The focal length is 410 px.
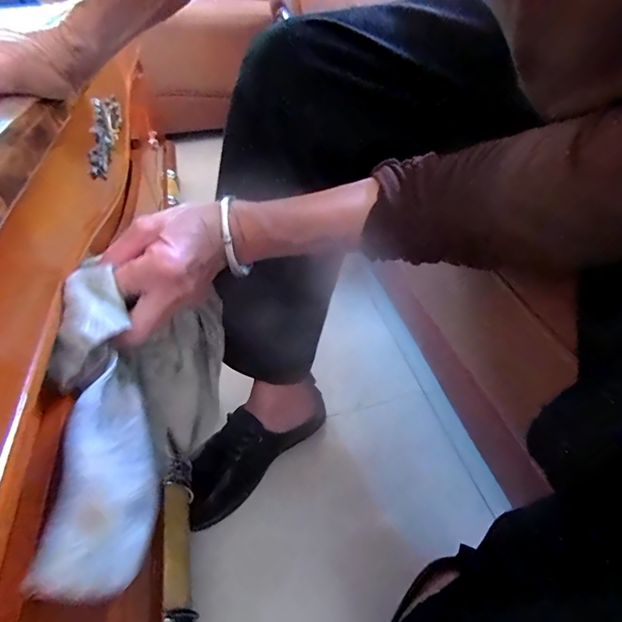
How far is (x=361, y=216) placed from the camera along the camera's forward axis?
1.053ft

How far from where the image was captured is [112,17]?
326 millimetres

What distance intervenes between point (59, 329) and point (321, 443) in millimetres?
432

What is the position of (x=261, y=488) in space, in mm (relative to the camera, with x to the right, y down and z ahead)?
(-70, 249, 569)

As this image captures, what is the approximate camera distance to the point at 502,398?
0.43 meters

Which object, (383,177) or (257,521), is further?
(257,521)

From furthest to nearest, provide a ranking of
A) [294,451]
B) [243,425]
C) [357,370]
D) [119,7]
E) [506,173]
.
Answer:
[357,370]
[294,451]
[243,425]
[119,7]
[506,173]

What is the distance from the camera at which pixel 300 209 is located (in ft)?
1.10

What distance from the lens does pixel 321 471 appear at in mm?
585

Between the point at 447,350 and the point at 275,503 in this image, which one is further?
the point at 447,350

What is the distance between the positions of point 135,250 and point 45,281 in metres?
0.07

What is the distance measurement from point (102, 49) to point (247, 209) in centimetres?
18.0

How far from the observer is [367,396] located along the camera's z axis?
643 millimetres

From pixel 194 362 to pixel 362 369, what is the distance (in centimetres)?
33.8

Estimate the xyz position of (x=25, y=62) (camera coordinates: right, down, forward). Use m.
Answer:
(-0.217, -0.189, 0.309)

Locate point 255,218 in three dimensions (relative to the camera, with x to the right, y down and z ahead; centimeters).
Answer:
(-4.6, -7.6, 33.4)

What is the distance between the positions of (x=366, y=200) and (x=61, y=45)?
10.74 inches

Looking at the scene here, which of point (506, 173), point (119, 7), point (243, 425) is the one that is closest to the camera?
point (506, 173)

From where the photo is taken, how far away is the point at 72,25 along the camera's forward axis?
32.6cm

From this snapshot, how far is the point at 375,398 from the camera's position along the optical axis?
64.0cm

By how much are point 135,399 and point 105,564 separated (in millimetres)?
114

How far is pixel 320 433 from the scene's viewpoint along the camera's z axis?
618 mm

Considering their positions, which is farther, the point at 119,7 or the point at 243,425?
the point at 243,425
